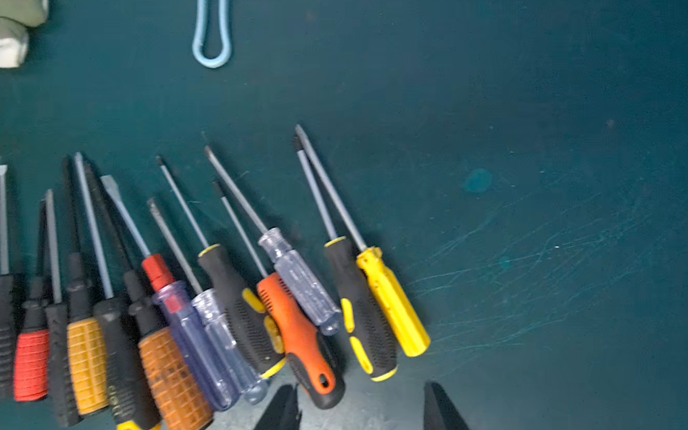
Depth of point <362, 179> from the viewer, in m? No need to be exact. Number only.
0.24

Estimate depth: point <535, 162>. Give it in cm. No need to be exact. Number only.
24

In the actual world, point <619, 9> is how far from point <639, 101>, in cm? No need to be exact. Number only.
6

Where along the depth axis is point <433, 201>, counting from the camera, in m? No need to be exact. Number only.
0.24

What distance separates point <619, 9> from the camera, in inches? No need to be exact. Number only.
10

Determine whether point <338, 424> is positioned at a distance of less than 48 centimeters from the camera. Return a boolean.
True

